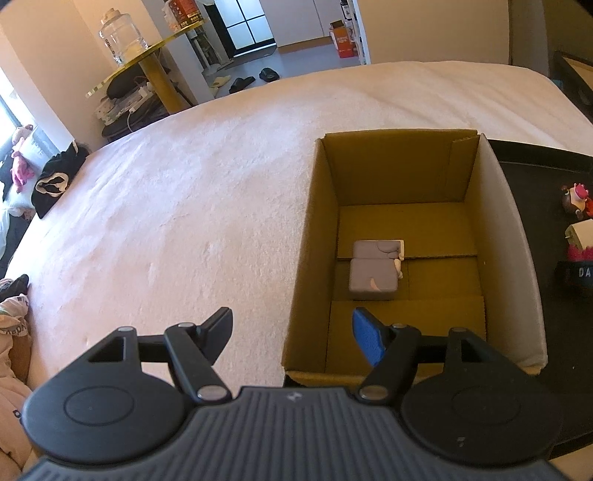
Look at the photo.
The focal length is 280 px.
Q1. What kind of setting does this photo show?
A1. It shows a lived-in room indoors, with a doorway leading to another area in the background.

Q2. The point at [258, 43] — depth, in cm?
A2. 251.6 cm.

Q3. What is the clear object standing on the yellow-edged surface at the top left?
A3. A glass jar or drink dispenser

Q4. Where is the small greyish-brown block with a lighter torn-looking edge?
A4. It is inside the brown cardboard container in front of the gripper.

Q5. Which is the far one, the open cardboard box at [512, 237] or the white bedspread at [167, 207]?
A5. The white bedspread.

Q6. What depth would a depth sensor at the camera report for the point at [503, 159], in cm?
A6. 26.5 cm.

